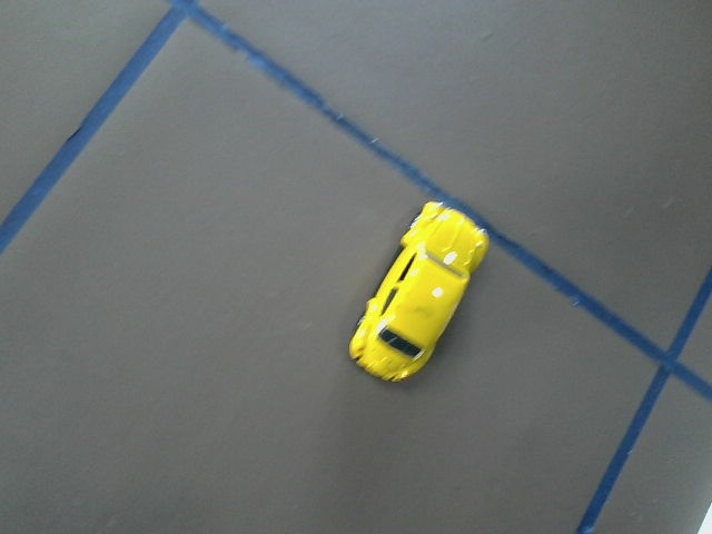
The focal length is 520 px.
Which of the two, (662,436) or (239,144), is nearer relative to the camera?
(239,144)

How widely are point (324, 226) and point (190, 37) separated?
140 mm

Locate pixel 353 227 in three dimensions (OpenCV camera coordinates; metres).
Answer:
(-0.002, -0.027, 0.325)

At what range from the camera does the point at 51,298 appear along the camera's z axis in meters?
0.288

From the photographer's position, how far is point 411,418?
32.3 centimetres

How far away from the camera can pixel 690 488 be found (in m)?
0.358

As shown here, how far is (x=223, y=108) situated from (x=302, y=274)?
11.2 cm

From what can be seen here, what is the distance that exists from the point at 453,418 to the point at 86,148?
10.78 inches

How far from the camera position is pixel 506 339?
0.339 metres

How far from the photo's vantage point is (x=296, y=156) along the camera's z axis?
321 millimetres

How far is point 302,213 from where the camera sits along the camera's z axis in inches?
12.58

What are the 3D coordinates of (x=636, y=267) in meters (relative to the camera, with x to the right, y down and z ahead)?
(0.195, -0.002, 0.360)

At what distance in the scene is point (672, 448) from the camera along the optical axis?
14.07 inches

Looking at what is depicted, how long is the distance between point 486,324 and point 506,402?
0.052m

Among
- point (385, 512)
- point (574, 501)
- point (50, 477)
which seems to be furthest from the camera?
point (574, 501)

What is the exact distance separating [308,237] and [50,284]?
147 millimetres

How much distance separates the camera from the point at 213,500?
29.7cm

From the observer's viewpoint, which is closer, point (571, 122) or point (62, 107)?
point (62, 107)

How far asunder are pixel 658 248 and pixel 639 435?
0.130 meters

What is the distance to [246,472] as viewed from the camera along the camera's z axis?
0.990ft

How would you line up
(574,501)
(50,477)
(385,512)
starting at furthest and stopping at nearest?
(574,501)
(385,512)
(50,477)

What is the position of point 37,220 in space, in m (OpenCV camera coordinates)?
(-0.179, -0.028, 0.290)

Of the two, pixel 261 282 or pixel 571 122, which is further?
pixel 571 122
